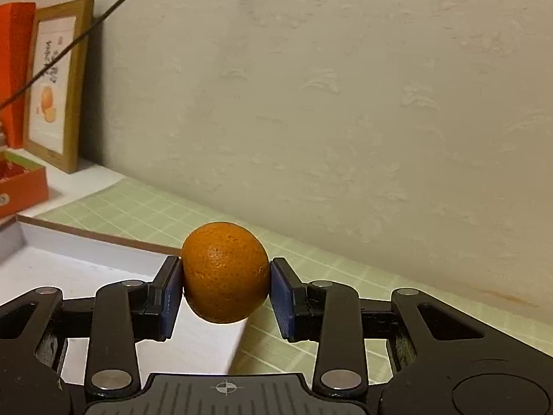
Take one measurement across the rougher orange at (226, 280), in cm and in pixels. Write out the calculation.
True size ~ 3.7 cm
Endpoints: (221, 222), (231, 323)
Apparent size = sqrt((231 - 221)**2 + (323 - 222)**2) = 101 px
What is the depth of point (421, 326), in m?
0.071
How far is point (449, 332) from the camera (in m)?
0.073
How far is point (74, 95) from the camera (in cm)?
71.5
